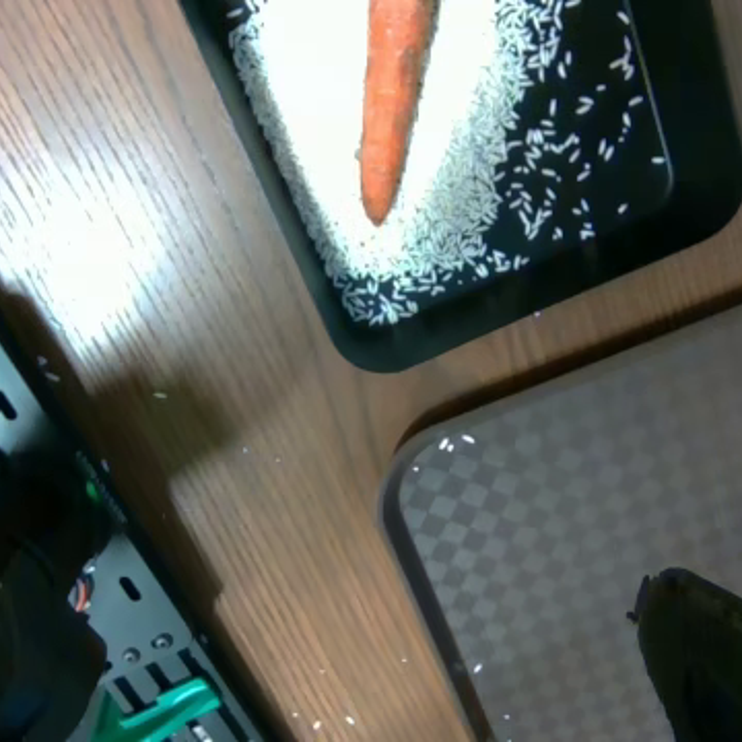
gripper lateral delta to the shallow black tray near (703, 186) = Right: 17 centimetres
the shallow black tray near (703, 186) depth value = 30 centimetres
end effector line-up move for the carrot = Right: 3 centimetres; up: 4 centimetres
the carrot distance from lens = 28 centimetres
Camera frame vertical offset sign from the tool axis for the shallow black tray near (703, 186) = Up
